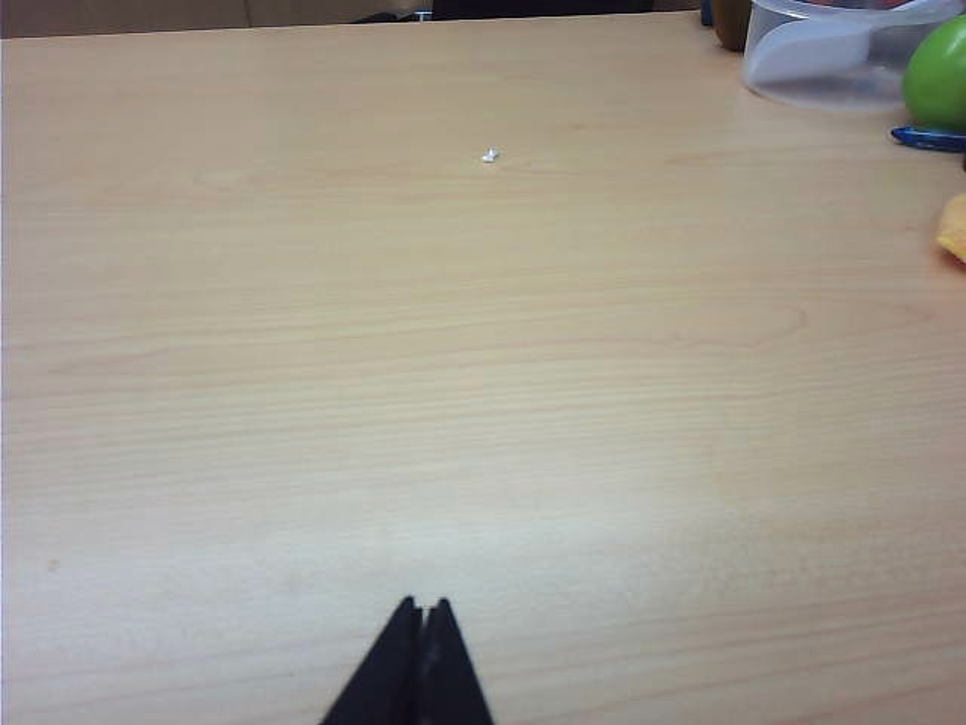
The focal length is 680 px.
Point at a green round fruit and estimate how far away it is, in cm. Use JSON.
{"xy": [933, 83], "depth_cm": 51.0}
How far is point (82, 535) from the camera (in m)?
0.244
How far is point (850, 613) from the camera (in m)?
0.221
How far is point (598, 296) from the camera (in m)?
0.364
